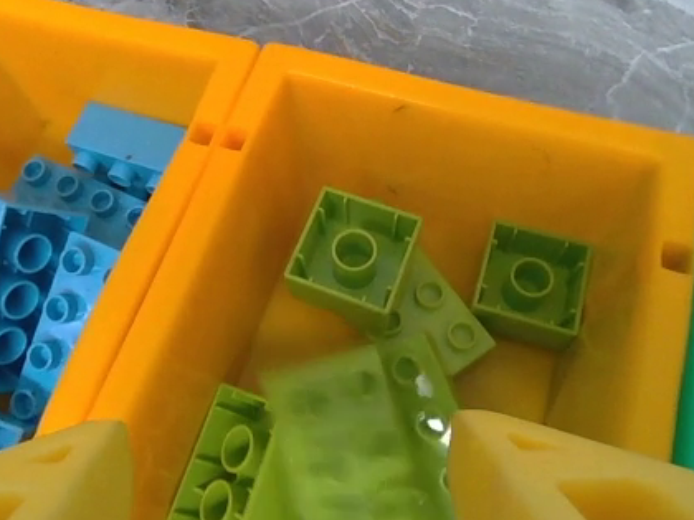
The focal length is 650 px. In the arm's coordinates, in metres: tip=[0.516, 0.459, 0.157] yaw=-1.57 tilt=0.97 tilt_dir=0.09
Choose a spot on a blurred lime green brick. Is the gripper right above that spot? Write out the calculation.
Blurred lime green brick: at (370, 466)
Going straight down, the gripper lands at: (331, 506)
Gap right in the picture ≈ 0.011 m
Gap up in the picture ≈ 0.010 m
Picture right, in the arm's axes = (cos(yaw), sin(yaw)) = (cos(-1.57), sin(-1.57)) = (0.001, -1.000)
Picture up, in the arm's axes = (-sin(yaw), cos(yaw)) = (1.000, 0.001)
Move = gap right × picture right + gap up × picture up = 0.011 × (0.001, -1.000) + 0.010 × (1.000, 0.001) = (0.010, -0.011) m
Target = tip + move = (0.516, 0.459) + (0.010, -0.011) = (0.526, 0.448) m
Length of the move = √(0.010² + (-0.011)²) = 0.015 m
Lined up (within 0.02 m)? 0.015 < 0.02, so yes
